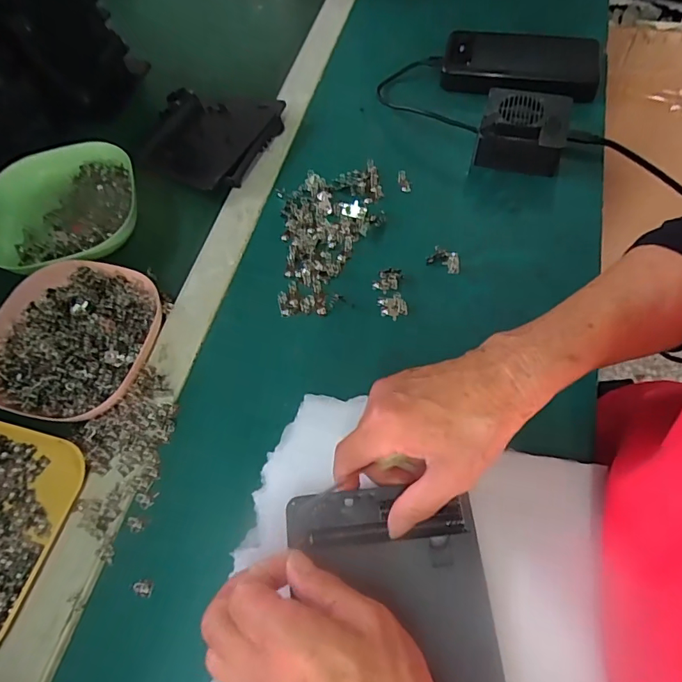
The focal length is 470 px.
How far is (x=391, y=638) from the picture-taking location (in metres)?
0.212

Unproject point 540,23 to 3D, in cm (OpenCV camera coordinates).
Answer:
(43.3, -69.0, 102.7)

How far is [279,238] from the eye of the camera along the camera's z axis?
42.9 cm

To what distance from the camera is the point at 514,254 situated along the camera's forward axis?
0.406m

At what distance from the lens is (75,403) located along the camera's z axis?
0.349 meters

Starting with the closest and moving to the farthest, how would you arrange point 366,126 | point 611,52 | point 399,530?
point 399,530 < point 366,126 < point 611,52

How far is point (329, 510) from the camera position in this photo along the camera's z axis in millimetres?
291

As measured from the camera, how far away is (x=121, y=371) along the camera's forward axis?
1.189ft

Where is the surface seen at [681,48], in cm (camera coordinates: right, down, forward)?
(51.9, -44.6, 72.0)

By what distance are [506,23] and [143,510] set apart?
109.7 centimetres

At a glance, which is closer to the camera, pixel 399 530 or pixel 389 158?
pixel 399 530

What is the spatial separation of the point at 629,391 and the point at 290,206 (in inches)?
12.70

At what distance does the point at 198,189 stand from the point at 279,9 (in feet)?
1.153

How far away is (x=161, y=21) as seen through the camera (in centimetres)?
63.1

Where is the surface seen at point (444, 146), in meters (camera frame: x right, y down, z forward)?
(0.101, -0.189, 0.460)

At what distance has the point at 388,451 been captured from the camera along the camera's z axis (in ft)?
0.859

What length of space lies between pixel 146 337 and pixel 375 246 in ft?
0.673

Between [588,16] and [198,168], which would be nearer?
[198,168]

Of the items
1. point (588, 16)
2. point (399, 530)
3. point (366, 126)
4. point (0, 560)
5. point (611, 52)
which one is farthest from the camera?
point (588, 16)

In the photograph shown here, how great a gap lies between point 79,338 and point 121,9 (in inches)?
20.31

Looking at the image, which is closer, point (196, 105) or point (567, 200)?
point (567, 200)

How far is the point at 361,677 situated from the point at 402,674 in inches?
0.74

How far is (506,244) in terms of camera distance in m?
0.411
